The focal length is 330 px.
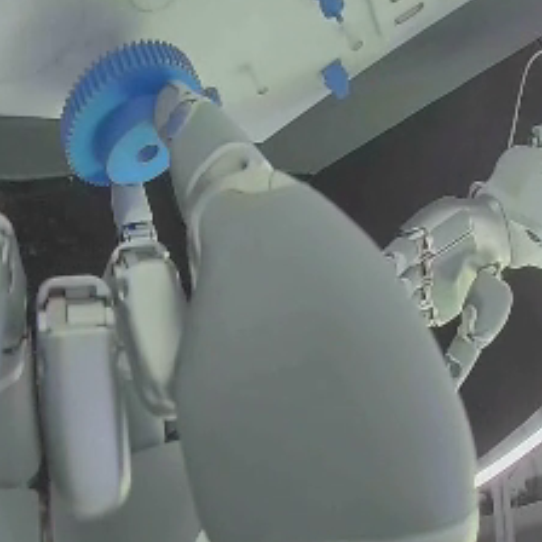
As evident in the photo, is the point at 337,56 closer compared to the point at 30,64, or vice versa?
the point at 30,64

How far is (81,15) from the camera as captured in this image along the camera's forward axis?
0.345 feet

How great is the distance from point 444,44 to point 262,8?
0.982 ft

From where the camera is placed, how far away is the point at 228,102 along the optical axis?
25.0cm

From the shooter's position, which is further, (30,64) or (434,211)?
(434,211)

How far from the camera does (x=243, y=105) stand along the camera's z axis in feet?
0.886

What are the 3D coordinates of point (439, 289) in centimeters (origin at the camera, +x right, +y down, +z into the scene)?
(15.7, 1.5, 29.0)

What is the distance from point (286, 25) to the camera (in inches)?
7.49

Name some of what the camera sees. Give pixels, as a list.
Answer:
- gear [127, 110]

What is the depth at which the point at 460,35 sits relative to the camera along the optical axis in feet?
1.084

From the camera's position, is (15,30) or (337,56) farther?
(337,56)

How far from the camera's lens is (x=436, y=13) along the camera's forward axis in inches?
9.72

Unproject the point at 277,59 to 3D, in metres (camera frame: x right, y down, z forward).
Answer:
(0.007, -0.125, 0.224)

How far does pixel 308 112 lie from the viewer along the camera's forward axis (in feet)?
1.204

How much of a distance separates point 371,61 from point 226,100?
0.529 ft

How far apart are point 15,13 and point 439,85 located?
2.058 ft

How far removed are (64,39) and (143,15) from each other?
38 millimetres

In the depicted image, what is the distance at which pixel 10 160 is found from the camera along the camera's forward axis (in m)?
0.162
